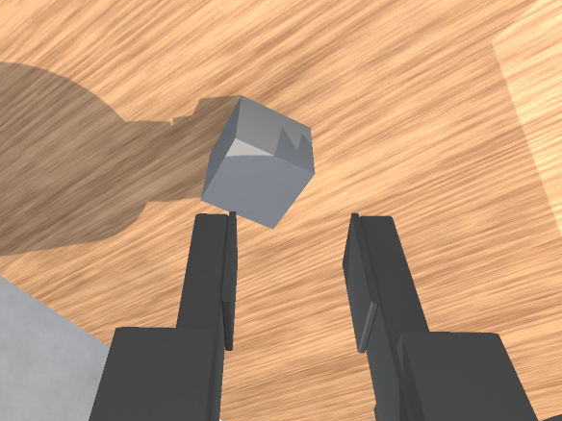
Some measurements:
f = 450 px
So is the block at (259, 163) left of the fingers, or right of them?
Left.

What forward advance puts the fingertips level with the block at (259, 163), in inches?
1.0 inches.

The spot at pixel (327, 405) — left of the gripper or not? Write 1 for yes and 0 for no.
0

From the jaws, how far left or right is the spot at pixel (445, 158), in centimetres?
6.6 centimetres to the right.

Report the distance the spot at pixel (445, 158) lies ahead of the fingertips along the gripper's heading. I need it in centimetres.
5.5 centimetres.

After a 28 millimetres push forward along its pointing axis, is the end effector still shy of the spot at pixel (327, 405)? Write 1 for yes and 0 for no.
1

